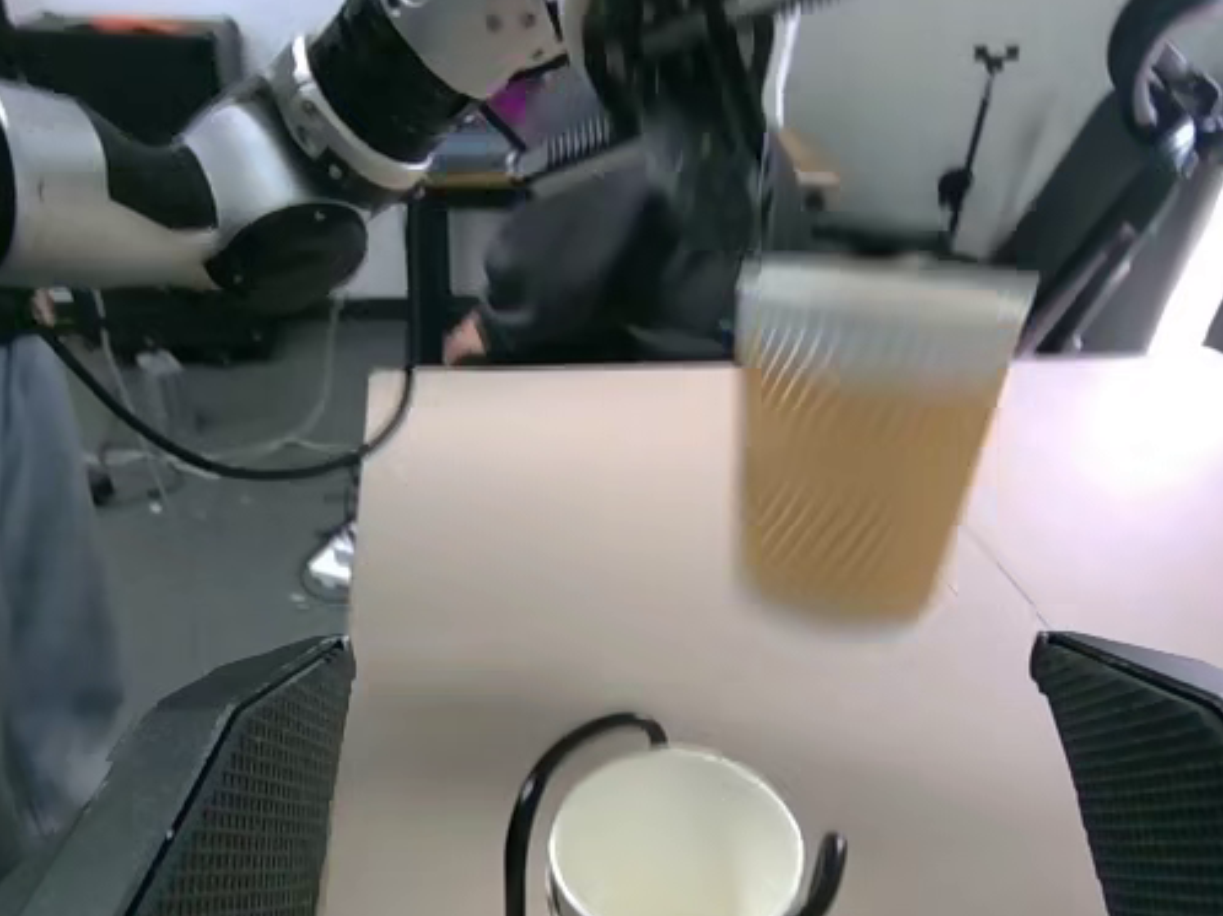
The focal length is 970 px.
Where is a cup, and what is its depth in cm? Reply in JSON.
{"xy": [875, 362], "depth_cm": 22.2}
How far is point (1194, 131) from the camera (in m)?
0.978
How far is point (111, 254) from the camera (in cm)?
35.6
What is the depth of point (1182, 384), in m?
0.838
